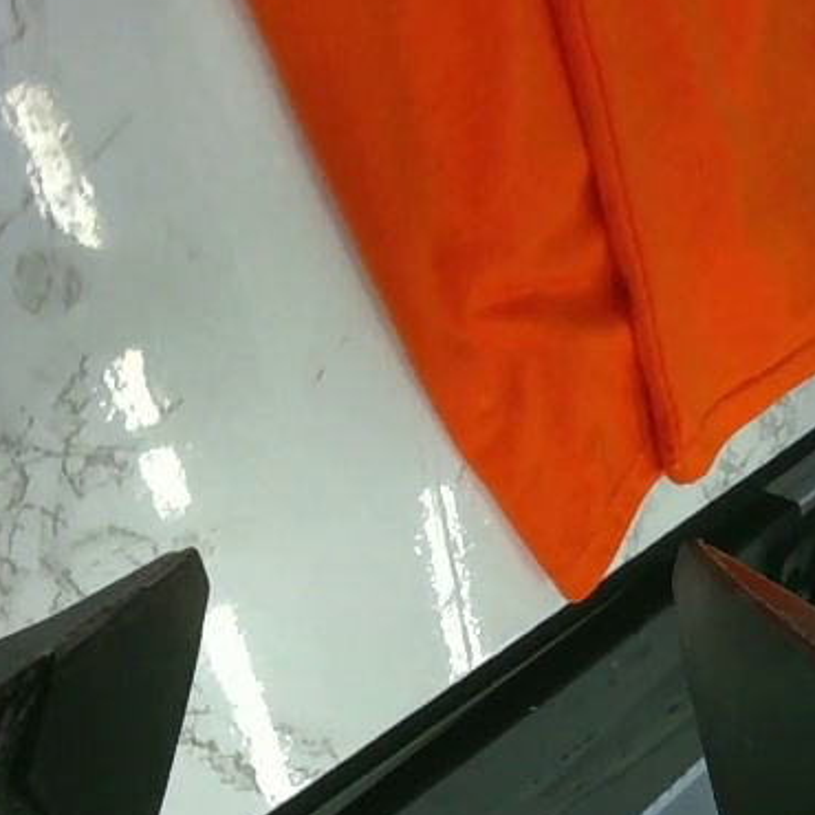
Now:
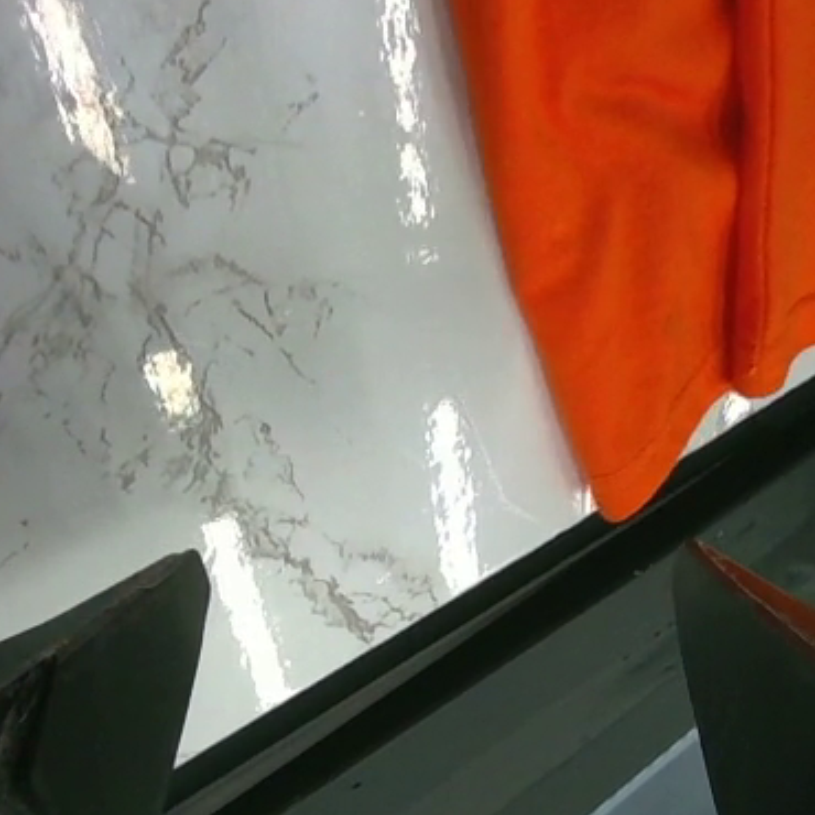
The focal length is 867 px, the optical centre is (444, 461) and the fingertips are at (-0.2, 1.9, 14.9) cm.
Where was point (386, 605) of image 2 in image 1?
[289, 767]
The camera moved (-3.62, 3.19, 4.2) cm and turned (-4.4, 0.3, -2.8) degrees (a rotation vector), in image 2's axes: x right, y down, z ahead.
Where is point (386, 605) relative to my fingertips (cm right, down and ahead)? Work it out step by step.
Same point in image 1: (289, 767)
Lens distortion: small
With the camera's turn undone = (289, 767) rotated by (4.4, -0.3, 2.8) degrees = (275, 686)
Disparity in x = 275 - 386 = -111 px
Pixels from centre = 275 - 444 = -169 px
Depth = (focal length * move right - pixels from centre * move ahead) / disparity = (867 * (-3.62) - (-169) * 4.2) / (-111) = (-3138.54 - (-709.8)) / (-111) = -2428.74 / (-111) = 21.9 cm
Right of the camera = (x - centre x) * depth / focal length = (386 - 444) * 21.9 / 867 = -1.5 cm
Down from the camera = (y - centre y) * depth / focal length = (605 - 461) * 21.9 / 867 = 3.6 cm
From the fingertips = (right, down, depth) - fingertips = (-1.5, 3.6, 21.9) - (-0.2, 1.9, 14.9) = (-1.3, 1.7, 7.0) cm
Between the fingers? no
